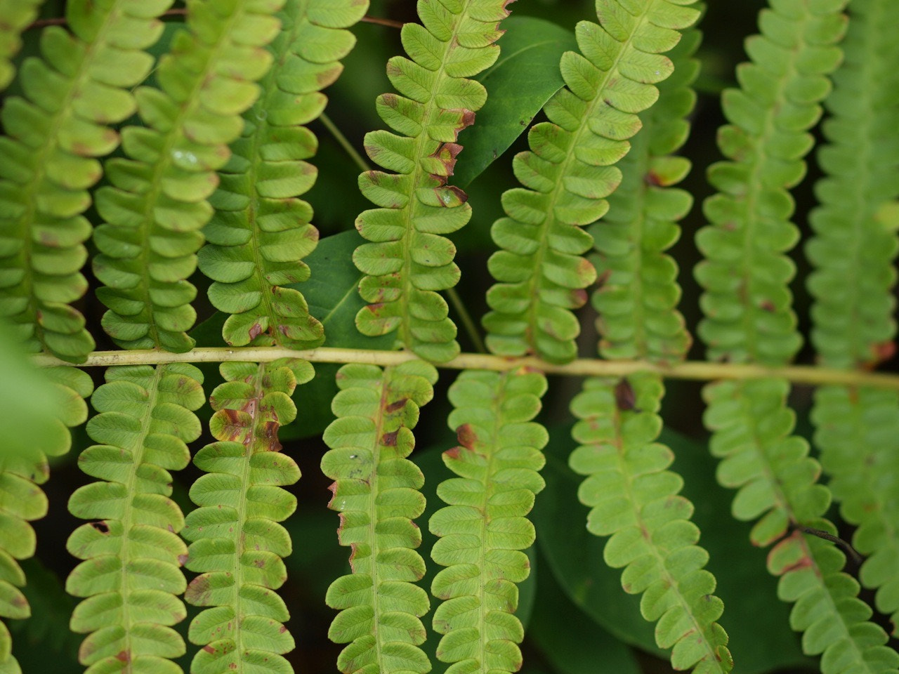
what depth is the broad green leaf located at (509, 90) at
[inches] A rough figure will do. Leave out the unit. 8
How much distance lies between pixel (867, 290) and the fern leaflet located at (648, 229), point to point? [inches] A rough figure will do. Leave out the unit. 2
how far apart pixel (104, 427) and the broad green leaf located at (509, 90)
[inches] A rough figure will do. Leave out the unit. 4
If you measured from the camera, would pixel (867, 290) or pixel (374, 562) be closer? pixel (374, 562)
